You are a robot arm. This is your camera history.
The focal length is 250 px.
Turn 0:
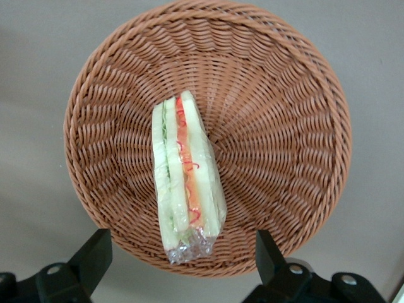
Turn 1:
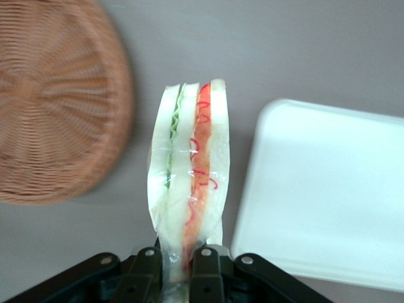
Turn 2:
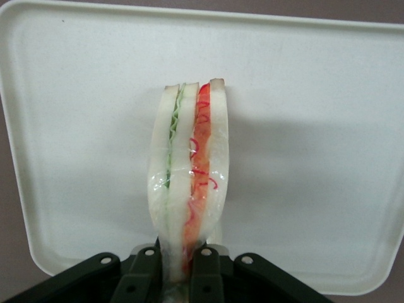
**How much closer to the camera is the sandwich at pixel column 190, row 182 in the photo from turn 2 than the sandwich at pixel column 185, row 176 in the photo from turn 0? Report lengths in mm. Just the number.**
76

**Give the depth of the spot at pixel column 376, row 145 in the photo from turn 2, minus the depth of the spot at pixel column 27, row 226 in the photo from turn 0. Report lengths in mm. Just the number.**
-130

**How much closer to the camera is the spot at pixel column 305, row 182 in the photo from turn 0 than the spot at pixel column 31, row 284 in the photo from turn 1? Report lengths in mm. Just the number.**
149

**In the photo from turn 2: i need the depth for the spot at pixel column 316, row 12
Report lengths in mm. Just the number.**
193

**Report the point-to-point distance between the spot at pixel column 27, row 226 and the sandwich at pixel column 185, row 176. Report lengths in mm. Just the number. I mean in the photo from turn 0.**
295

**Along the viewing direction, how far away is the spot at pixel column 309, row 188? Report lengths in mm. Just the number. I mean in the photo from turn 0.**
269

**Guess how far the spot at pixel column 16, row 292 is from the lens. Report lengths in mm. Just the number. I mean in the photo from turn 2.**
287

